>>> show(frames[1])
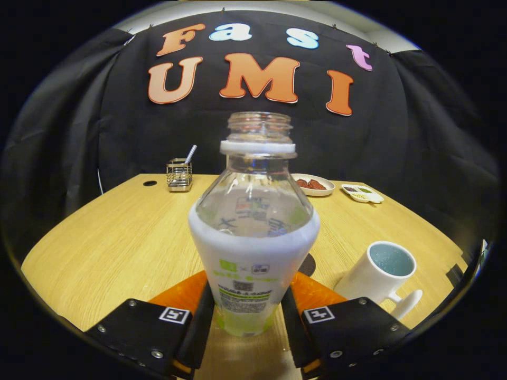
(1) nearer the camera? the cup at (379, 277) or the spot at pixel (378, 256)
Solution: the cup at (379, 277)
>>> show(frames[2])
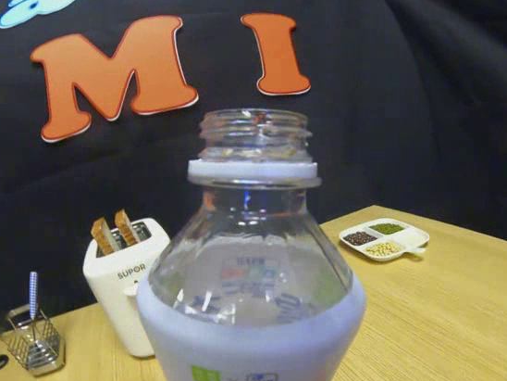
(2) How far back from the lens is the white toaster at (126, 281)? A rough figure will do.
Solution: 12 inches
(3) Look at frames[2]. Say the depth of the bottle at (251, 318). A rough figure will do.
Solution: 2 inches
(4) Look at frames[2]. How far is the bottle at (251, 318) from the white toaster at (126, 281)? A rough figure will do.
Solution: 12 inches
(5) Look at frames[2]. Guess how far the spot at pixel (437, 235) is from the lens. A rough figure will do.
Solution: 23 inches
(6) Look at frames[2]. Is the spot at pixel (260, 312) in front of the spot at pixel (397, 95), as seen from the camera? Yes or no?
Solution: yes
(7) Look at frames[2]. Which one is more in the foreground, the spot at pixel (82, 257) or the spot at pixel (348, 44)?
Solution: the spot at pixel (82, 257)
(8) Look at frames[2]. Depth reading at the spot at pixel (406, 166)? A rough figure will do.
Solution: 36 inches
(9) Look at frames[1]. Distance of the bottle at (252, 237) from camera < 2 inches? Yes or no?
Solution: no
